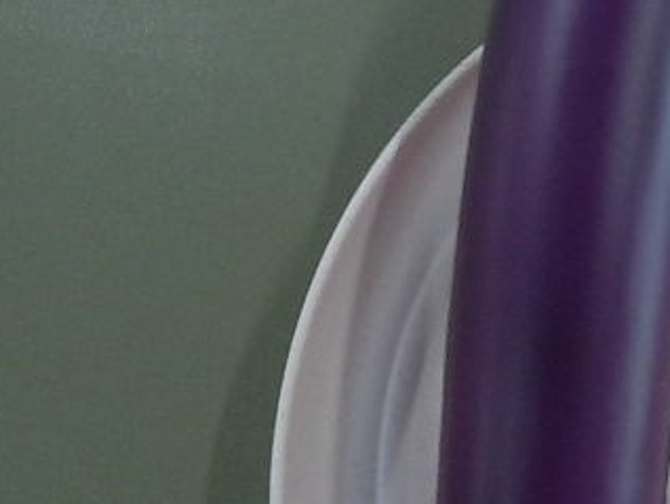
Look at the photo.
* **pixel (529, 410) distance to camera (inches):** 6.2
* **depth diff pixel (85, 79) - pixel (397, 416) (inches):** 2.0
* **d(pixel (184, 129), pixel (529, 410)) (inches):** 4.9
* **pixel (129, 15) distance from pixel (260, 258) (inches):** 3.0
